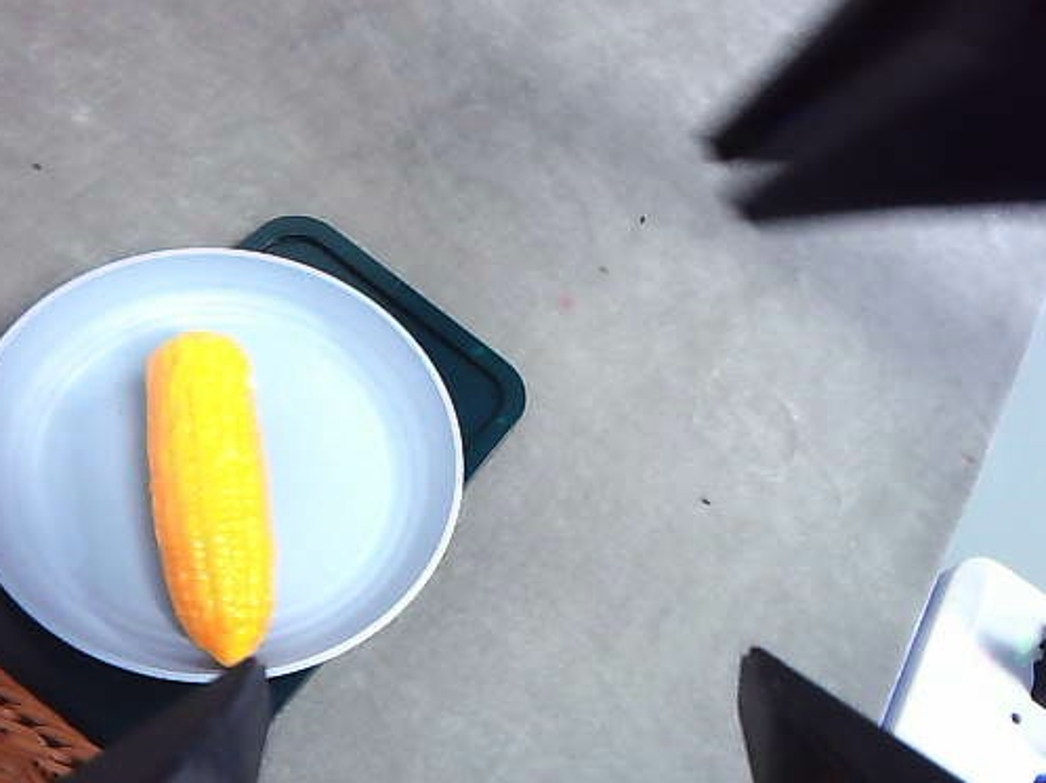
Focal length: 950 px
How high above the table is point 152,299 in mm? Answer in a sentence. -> Its height is 15 mm.
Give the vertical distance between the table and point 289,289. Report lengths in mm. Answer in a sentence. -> Its height is 22 mm.
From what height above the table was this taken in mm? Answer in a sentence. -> It's 407 mm up.
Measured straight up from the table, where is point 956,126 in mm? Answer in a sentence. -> Its height is 299 mm.
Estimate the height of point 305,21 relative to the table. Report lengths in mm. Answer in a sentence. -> Its height is 0 mm.
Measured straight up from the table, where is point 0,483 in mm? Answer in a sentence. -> Its height is 19 mm.
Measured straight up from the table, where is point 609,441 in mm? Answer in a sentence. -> It's 0 mm up.
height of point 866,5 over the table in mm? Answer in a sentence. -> It's 295 mm up.
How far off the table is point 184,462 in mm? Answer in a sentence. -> Its height is 38 mm.
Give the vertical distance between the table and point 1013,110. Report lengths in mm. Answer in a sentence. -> It's 306 mm up.
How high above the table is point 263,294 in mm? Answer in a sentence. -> It's 17 mm up.
